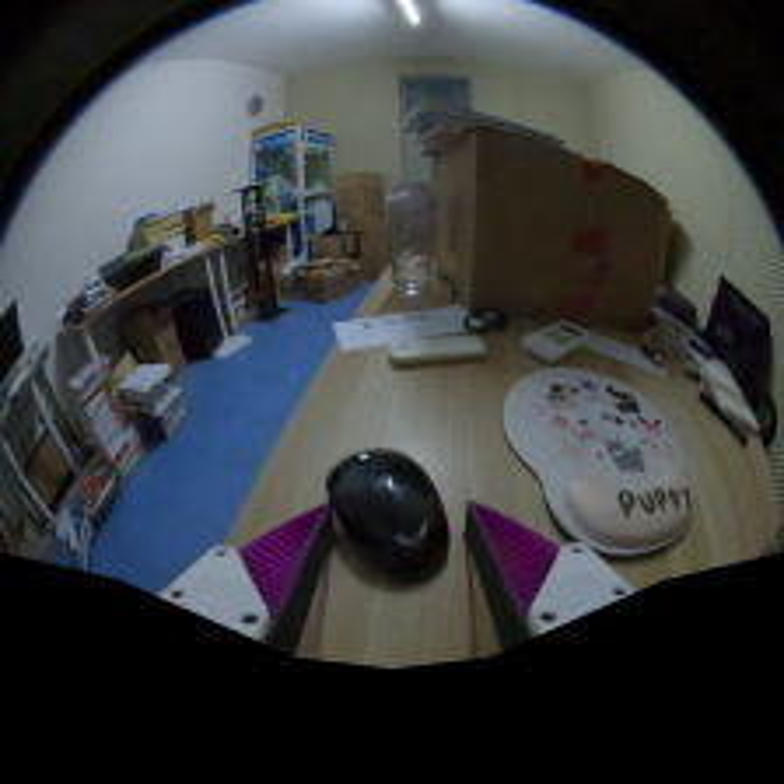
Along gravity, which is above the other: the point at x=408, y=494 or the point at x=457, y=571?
The point at x=408, y=494.
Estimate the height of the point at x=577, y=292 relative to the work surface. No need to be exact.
0.06m.
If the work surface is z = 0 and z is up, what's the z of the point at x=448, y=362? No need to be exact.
0.00m.
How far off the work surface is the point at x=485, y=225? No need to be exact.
0.15m.
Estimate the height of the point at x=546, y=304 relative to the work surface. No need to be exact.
0.03m.
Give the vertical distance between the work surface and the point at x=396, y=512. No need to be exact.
0.04m.
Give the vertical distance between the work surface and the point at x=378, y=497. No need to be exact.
0.04m.
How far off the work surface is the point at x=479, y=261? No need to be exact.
0.09m.
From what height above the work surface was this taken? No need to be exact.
0.19m.
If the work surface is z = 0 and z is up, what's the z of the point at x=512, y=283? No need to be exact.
0.06m.
